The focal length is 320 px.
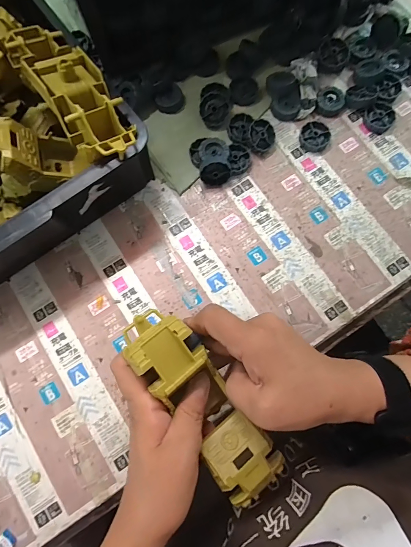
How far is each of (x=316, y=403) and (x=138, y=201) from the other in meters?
0.31

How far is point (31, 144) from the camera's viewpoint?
0.33 metres

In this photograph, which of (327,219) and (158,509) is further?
(327,219)

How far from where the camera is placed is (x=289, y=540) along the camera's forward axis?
24.9 centimetres

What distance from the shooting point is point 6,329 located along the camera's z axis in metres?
0.38

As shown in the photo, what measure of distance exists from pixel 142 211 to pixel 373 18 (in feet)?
1.38

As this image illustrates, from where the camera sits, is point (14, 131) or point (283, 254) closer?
point (14, 131)

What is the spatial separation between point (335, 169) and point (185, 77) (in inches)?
9.59

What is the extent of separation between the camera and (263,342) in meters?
0.23

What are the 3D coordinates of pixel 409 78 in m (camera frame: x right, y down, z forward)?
(0.277, -0.266, 0.434)

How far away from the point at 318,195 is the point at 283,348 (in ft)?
0.82

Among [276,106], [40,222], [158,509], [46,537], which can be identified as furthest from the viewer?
[276,106]

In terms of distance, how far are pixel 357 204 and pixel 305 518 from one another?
34.0cm

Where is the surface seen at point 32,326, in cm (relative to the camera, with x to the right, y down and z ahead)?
(-20.4, 6.2, 37.7)

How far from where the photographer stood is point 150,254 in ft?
1.29

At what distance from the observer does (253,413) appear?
0.23 m

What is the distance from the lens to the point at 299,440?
1.018ft

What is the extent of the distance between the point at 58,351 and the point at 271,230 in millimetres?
293

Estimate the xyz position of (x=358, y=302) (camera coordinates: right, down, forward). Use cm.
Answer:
(18.2, 3.5, 37.9)

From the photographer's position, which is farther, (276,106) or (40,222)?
(276,106)

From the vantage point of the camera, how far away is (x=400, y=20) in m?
0.42

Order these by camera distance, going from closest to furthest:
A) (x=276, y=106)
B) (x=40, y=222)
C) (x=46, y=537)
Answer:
(x=40, y=222) < (x=46, y=537) < (x=276, y=106)

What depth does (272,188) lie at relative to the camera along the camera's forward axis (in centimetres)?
41.3
